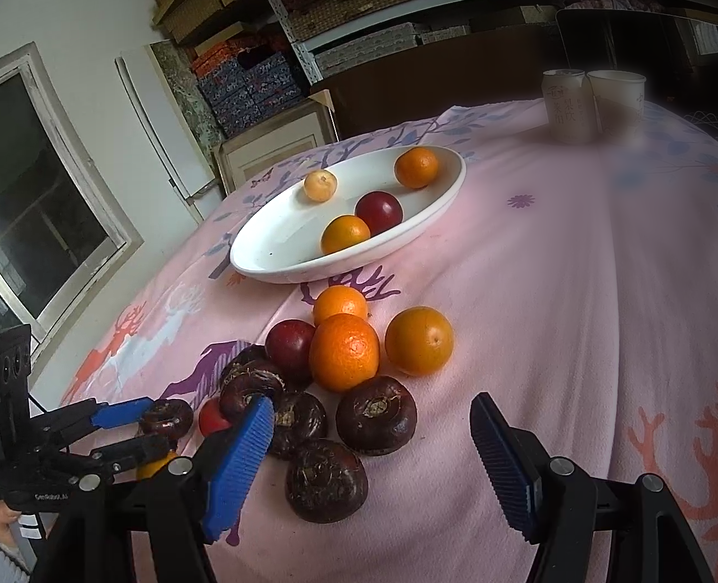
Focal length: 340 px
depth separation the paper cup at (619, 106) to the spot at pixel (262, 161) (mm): 1118
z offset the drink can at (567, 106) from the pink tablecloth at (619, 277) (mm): 127
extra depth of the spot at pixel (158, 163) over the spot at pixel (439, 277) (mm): 1019
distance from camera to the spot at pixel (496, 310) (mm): 196
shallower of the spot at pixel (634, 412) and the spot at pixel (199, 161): spot at pixel (634, 412)
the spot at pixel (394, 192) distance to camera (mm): 362
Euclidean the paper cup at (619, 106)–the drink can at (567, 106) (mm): 65
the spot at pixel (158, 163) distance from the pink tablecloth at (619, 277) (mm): 1624
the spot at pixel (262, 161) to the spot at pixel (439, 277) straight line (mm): 1343
